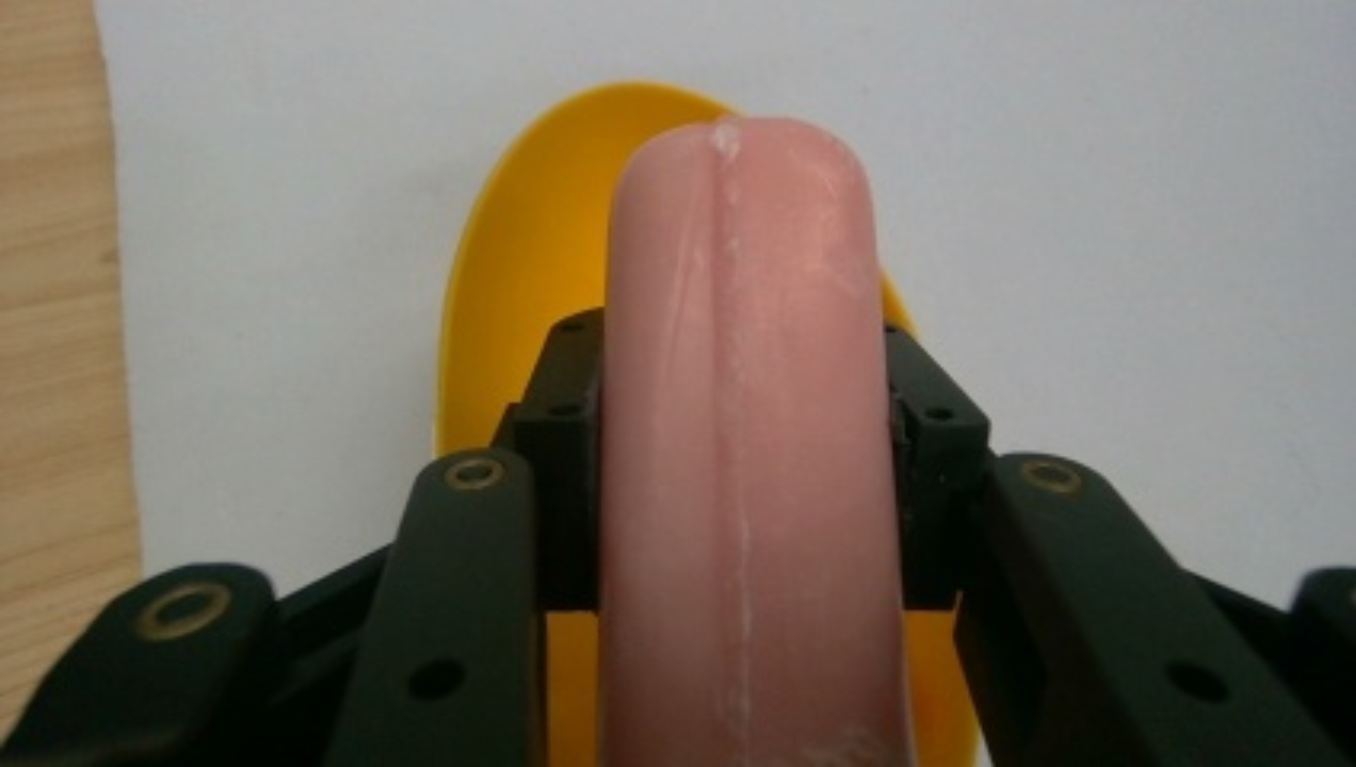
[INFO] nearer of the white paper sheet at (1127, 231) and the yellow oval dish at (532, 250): The yellow oval dish.
